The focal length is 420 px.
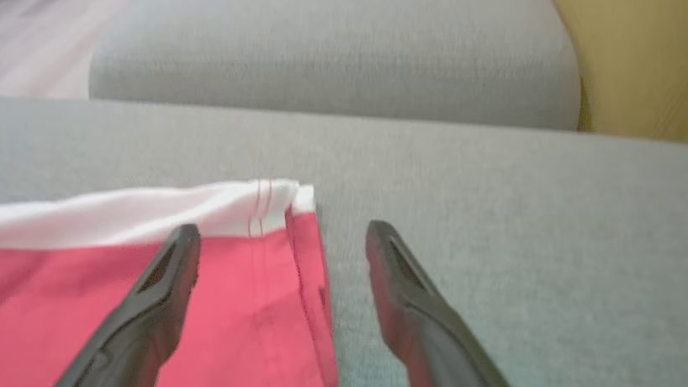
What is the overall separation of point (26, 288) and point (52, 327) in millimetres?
24

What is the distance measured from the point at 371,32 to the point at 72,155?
1.006ft

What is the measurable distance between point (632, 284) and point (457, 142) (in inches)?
4.76

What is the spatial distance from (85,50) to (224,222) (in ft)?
4.397

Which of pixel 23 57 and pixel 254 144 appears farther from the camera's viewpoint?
pixel 23 57

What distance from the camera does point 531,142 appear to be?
27.3cm

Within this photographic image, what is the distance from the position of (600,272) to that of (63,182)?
280 mm

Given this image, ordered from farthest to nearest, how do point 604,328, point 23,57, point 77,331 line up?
point 23,57
point 604,328
point 77,331

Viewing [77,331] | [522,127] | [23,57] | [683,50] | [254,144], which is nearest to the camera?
[77,331]

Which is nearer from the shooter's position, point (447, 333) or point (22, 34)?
point (447, 333)

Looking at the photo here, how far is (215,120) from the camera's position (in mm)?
288

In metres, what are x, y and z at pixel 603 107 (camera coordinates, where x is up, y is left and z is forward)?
(0.085, -0.253, 0.450)

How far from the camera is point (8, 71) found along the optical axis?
3.620 feet

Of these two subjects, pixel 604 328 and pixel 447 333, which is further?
pixel 604 328

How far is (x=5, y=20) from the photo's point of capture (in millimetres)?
1386

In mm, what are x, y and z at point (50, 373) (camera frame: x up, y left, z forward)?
(-64, 103, 130)

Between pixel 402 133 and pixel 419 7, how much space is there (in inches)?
9.29

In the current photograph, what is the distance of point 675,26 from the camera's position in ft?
1.206

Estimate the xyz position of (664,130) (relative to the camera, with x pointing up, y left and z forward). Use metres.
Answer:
(0.054, -0.274, 0.398)

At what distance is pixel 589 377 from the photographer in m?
0.155

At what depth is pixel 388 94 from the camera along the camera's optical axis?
422 mm

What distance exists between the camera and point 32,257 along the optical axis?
15.5 centimetres

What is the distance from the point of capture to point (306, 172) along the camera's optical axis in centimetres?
23.8
